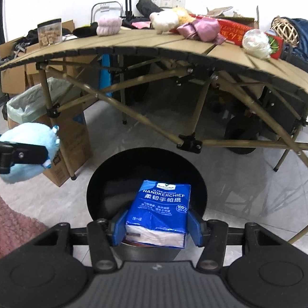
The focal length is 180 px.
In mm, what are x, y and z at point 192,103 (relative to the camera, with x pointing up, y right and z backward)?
(349, 258, -1161)

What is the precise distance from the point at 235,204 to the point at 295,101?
627 millimetres

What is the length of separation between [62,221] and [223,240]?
1.968 ft

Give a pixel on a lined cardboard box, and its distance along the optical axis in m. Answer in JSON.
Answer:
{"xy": [72, 132], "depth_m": 0.596}

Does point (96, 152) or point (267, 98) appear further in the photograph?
point (96, 152)

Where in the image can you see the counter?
(229,56)

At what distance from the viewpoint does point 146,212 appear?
0.13 m

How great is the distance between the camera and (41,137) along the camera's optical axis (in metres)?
0.16

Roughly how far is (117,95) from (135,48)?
938mm

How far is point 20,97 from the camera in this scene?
0.51 m

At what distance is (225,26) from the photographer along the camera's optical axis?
36.0 cm

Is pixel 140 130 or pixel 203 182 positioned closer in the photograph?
pixel 203 182

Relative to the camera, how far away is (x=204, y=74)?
0.24 metres

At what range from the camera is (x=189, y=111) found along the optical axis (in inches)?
42.21

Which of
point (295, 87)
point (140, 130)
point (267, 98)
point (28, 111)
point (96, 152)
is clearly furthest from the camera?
point (140, 130)

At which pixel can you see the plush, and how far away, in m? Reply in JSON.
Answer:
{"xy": [32, 133], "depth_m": 0.154}

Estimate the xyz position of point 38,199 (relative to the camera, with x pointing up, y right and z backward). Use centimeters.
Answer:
(-16.7, -45.9, -57.5)

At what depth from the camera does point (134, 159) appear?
1.300ft

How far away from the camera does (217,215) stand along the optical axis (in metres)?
0.56

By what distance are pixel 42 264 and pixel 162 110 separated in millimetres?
1073

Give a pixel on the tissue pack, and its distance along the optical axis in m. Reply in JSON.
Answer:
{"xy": [159, 210], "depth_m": 0.138}
